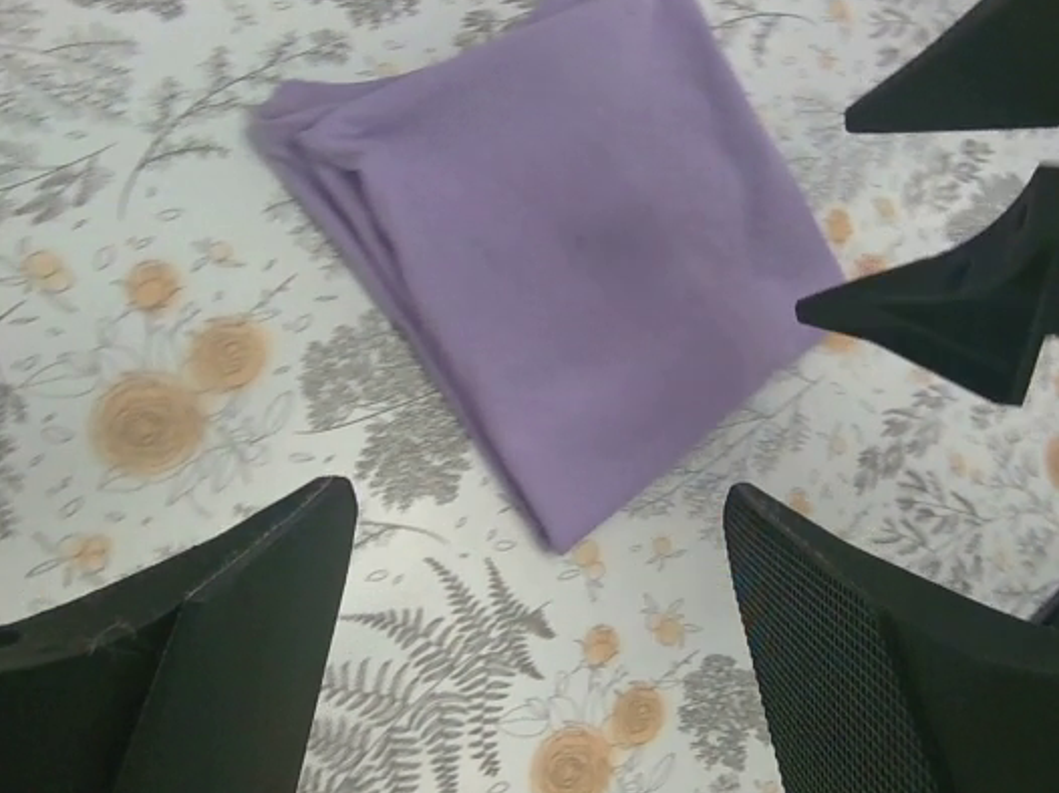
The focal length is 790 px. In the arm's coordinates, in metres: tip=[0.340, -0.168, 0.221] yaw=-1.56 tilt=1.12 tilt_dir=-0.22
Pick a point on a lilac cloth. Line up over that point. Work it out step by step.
Lilac cloth: pixel (566, 204)
Spot straight below the gripper: (324, 529)
Gap right in the image ≈ 0.108 m
Gap up in the image ≈ 0.162 m
Image right, in the arm's axes = (cos(yaw), sin(yaw)) = (cos(-1.56), sin(-1.56)) = (0.011, -1.000)
Image up, in the arm's axes = (-sin(yaw), cos(yaw)) = (1.000, 0.011)
Move = gap right × image right + gap up × image up = 0.108 × (0.011, -1.000) + 0.162 × (1.000, 0.011) = (0.163, -0.106) m
Goal = tip + move = (0.340, -0.168) + (0.163, -0.106) = (0.503, -0.274) m
Length of the move = √(0.163² + (-0.106)²) = 0.194 m
Lined up to begin with (within 0.02 m)? 0.194 ≥ 0.02, so no
